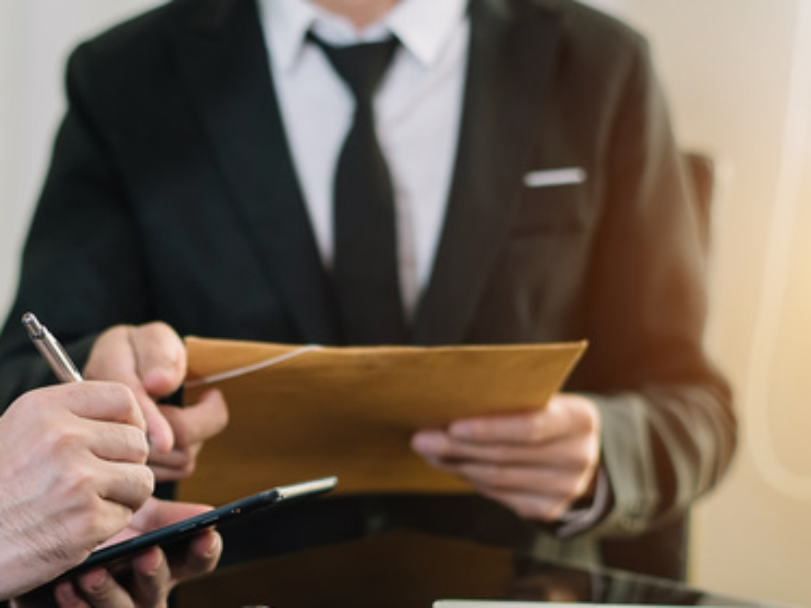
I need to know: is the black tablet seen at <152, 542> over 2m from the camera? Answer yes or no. no
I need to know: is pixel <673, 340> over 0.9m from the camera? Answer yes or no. yes
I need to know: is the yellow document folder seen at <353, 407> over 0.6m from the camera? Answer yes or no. yes
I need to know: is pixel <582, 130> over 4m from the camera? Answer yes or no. no
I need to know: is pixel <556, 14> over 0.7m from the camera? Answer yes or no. yes
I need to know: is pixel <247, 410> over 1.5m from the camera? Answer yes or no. no
